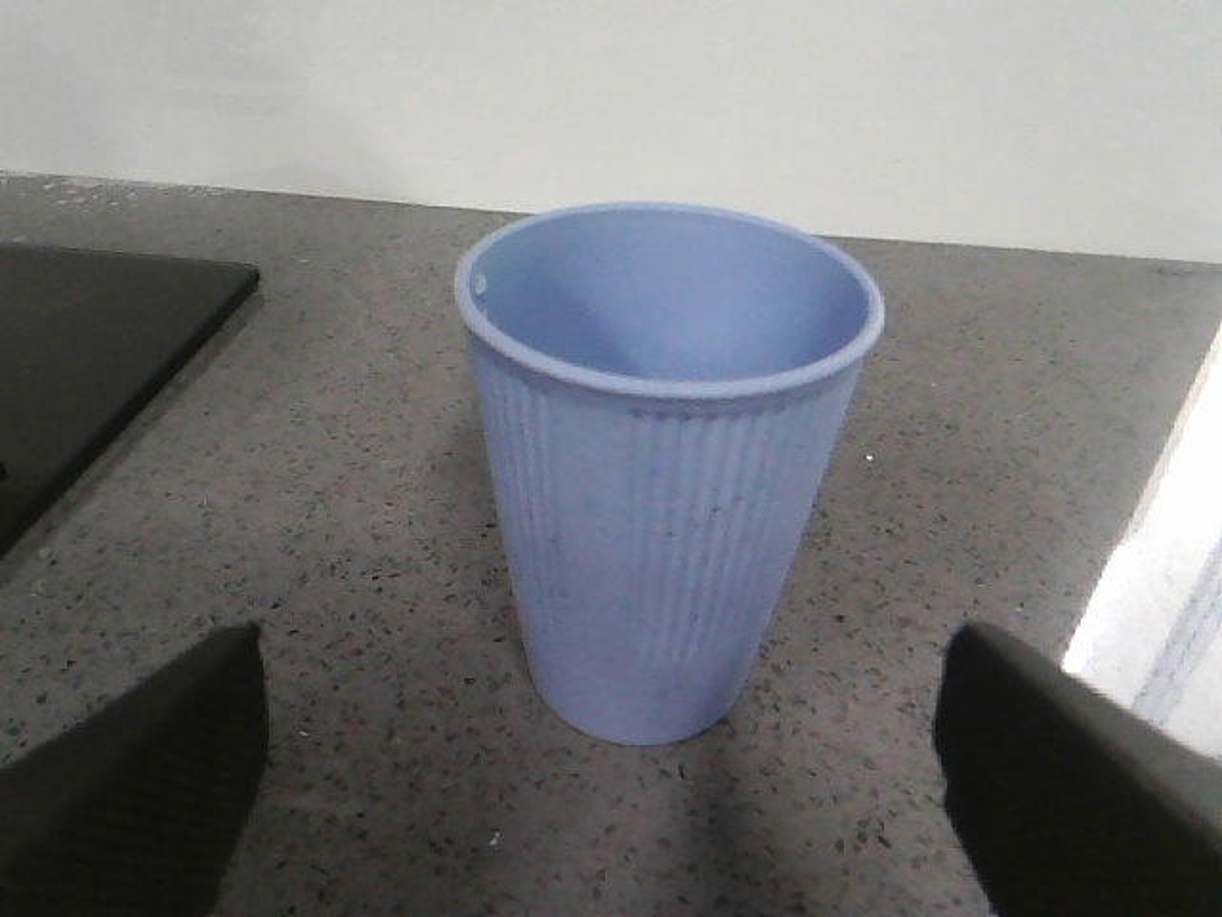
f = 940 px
1. Width of the pale blue cup please. Give it in cm. Just the number.
6.7
2. Before I go further, how long is the pale blue cup (cm)? Just the number.
11.4
